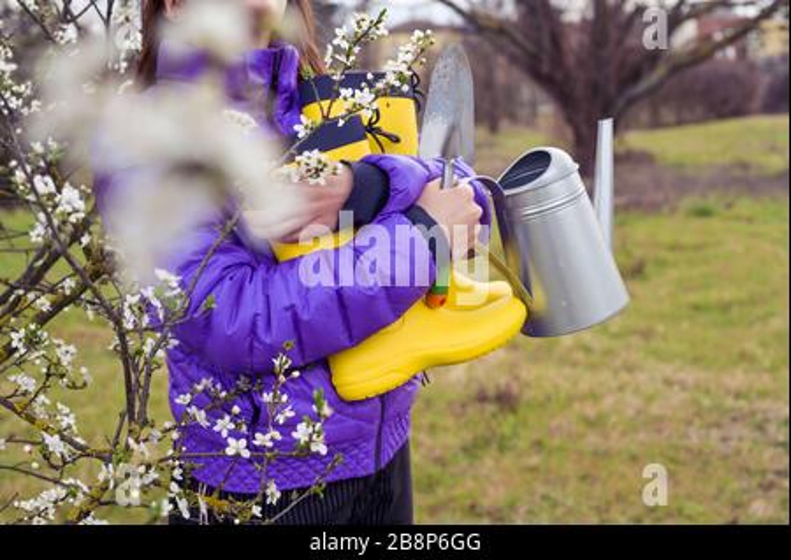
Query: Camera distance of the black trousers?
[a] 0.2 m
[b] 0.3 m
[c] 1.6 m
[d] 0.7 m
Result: c
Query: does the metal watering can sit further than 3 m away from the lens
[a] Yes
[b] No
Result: b
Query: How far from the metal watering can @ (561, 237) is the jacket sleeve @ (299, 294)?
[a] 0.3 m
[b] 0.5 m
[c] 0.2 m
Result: a
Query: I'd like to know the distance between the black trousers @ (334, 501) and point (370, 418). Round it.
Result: 0.1 m
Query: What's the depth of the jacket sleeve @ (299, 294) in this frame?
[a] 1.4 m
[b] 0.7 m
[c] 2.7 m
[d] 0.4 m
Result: a
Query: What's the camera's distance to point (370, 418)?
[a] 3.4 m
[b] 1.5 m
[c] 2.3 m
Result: b
